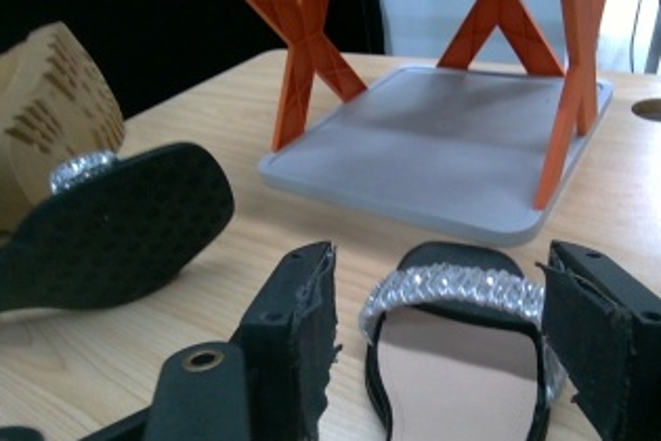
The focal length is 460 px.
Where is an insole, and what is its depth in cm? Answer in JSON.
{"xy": [456, 368], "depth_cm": 20.5}
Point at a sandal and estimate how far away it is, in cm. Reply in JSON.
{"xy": [110, 236], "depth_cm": 24.6}
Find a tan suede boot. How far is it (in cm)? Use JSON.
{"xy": [40, 114], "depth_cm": 35.7}
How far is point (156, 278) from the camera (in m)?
0.284
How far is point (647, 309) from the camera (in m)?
0.074
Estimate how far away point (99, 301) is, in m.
0.275
